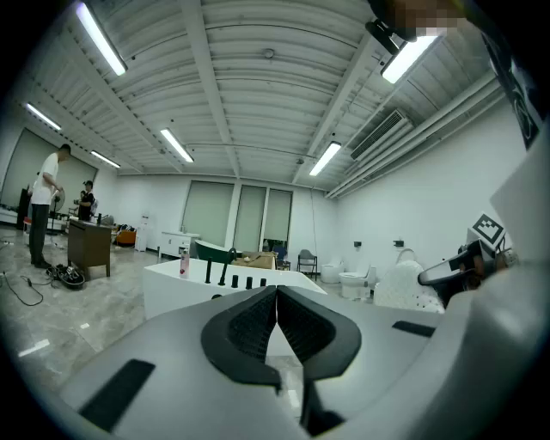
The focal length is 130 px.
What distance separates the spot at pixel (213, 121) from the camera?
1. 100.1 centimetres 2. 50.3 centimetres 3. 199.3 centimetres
3
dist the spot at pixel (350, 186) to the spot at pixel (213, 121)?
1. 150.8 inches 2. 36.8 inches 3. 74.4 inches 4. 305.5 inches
1
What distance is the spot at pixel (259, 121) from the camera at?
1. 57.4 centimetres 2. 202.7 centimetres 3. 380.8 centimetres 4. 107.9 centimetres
2
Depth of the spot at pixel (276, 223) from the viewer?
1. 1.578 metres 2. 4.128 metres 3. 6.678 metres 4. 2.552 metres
2
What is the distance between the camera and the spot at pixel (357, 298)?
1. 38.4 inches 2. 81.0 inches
2
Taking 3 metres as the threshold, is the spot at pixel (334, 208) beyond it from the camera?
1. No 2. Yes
2
